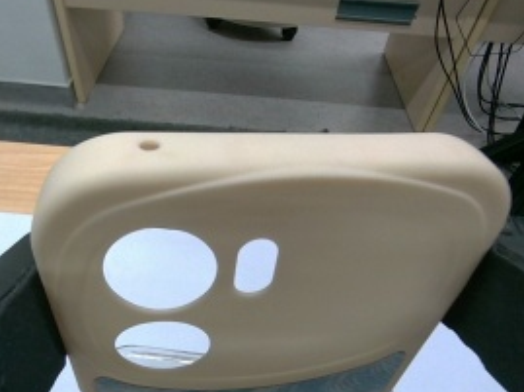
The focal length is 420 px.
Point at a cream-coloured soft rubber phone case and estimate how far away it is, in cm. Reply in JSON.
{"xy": [376, 207], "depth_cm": 6.7}
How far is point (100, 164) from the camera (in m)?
0.061
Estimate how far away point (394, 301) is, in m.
0.079
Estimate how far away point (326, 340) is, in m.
0.083
